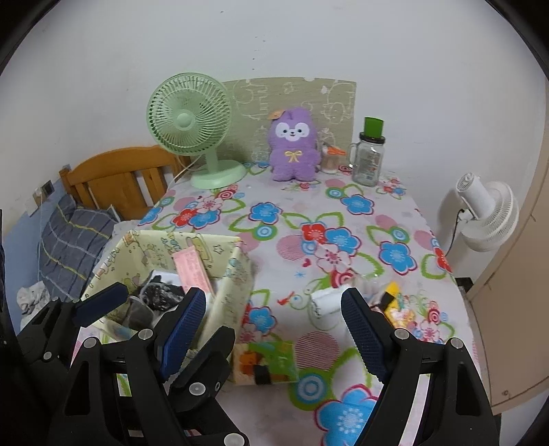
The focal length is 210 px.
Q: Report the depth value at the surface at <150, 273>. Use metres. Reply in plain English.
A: The surface at <150, 273> lies at roughly 0.322 m from the camera.
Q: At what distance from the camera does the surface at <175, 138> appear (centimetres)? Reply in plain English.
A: The surface at <175, 138> lies at roughly 42.5 cm from the camera.
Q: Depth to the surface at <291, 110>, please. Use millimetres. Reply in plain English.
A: Relative to the camera, the surface at <291, 110> sits at a depth of 538 mm.
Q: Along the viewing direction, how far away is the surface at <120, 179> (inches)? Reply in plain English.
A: From where the picture was taken, the surface at <120, 179> is about 29.1 in away.
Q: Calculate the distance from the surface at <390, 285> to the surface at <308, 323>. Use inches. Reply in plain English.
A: The actual distance between the surface at <390, 285> and the surface at <308, 323> is close to 4.7 in.
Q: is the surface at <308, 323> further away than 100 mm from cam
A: Yes
